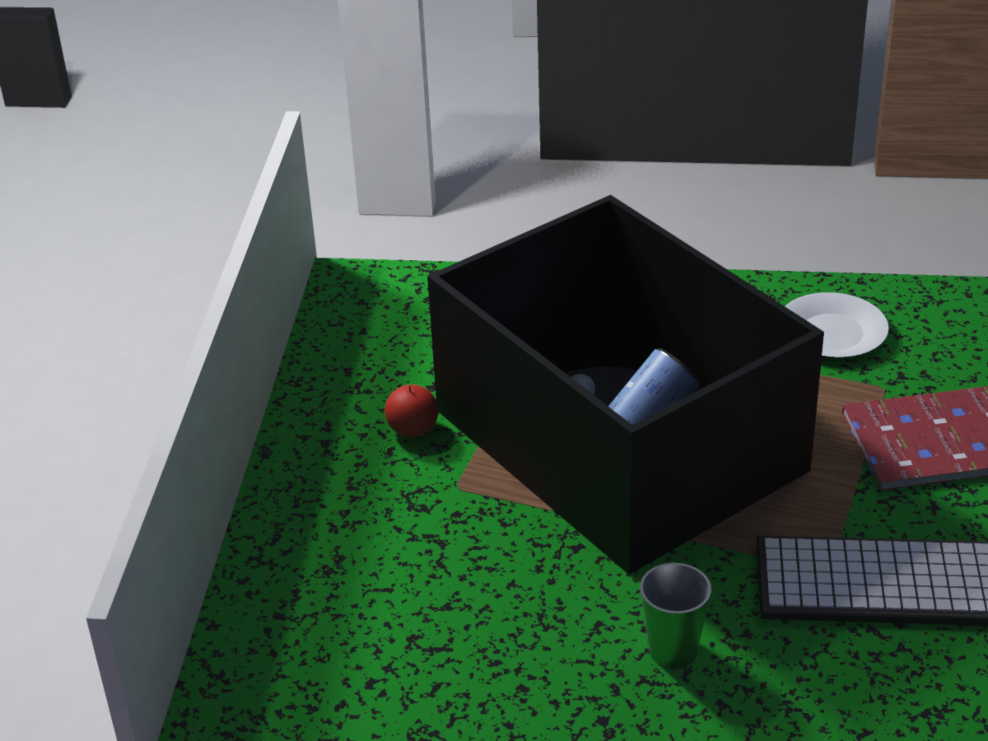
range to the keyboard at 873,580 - 7 ft
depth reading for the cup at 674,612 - 6 ft
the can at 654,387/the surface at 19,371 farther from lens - the surface at 19,371
